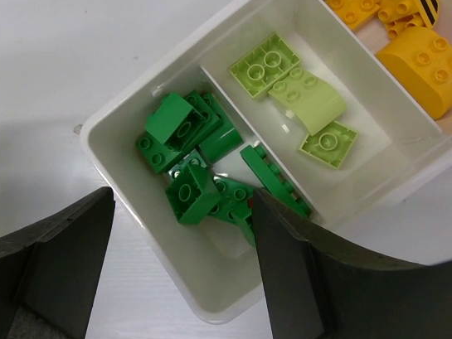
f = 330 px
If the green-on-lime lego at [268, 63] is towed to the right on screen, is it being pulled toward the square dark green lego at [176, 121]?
no
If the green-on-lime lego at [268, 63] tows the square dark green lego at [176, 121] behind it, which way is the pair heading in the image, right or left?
right
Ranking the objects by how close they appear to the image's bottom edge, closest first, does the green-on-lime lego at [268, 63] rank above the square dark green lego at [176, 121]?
no
